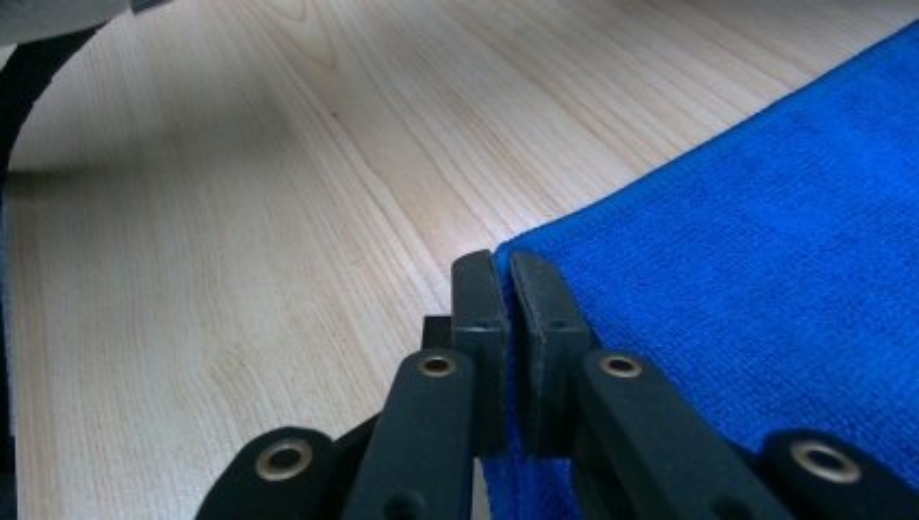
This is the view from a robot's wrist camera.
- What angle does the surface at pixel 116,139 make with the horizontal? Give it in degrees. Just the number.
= 0
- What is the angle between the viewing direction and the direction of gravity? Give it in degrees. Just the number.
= 31
